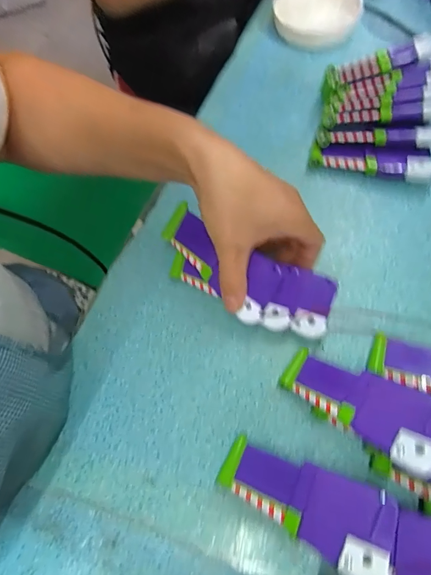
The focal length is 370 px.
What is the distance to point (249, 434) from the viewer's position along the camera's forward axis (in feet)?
0.944

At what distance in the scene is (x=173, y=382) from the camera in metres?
0.312

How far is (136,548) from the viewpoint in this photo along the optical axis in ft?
0.862

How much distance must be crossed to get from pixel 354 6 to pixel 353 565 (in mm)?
630

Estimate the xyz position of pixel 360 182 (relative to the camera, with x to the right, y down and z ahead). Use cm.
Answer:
(15.0, -10.6, 37.4)

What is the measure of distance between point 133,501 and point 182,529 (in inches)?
1.63

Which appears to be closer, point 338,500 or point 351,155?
point 338,500

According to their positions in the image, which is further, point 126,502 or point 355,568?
point 126,502

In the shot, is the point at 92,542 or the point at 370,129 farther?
the point at 370,129

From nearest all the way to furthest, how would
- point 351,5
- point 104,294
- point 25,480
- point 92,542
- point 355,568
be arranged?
point 355,568, point 92,542, point 25,480, point 104,294, point 351,5

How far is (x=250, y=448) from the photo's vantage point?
0.917 ft

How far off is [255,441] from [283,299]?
0.112 m

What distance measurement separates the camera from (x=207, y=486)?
27.6 centimetres

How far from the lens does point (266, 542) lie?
258 mm

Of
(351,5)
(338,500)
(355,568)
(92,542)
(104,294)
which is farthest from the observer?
(351,5)

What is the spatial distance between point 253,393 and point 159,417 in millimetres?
78

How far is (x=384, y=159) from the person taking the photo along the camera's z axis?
0.363 meters

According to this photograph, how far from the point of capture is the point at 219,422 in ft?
0.968

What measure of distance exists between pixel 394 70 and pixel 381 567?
17.15 inches

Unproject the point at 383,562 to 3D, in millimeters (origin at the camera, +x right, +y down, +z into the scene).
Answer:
(99, 162, 210)

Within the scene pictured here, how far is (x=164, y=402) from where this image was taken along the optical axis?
0.305 m

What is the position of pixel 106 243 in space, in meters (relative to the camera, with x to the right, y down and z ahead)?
(-0.129, -0.052, 0.460)

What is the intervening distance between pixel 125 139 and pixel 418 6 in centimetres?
51.1
